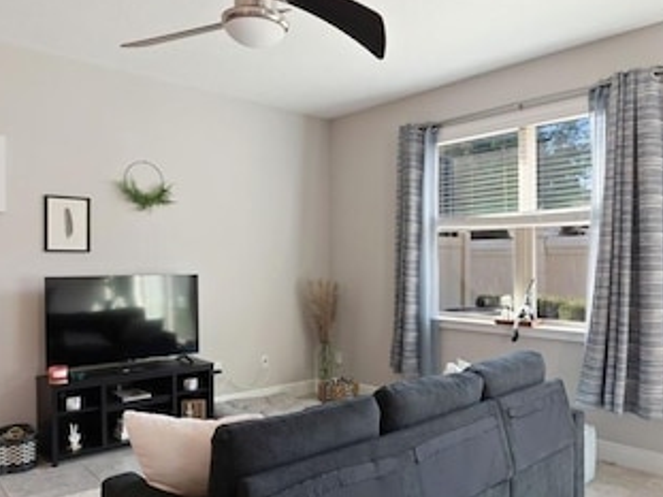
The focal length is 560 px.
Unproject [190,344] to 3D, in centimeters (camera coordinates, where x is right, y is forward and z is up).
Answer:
(-107, 433, -74)

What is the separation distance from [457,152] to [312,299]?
1.97m

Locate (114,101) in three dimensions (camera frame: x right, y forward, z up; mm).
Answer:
(-1627, 4289, 1106)

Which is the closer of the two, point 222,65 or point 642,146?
point 642,146

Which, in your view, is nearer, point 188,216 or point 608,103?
point 608,103

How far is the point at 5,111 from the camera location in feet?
12.5

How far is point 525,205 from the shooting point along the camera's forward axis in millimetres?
4180

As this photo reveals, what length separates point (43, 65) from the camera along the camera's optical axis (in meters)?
3.98

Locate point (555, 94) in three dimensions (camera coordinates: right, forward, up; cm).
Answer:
(157, 385, 107)

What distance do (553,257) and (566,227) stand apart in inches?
9.7

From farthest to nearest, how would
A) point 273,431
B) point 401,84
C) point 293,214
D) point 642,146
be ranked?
point 293,214 > point 401,84 > point 642,146 > point 273,431

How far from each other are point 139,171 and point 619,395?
12.2ft

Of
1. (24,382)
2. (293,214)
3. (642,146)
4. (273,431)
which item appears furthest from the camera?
(293,214)

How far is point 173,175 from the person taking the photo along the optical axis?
15.1 ft

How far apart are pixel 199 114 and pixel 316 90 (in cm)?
101

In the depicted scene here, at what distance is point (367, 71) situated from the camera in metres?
4.25

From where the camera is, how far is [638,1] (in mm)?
3062

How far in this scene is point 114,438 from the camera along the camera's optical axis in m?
3.91

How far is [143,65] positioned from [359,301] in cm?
275

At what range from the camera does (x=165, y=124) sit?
15.0 feet

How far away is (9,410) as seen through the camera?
3.82m

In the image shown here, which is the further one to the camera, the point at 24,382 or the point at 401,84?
the point at 401,84

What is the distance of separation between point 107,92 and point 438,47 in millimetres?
2450
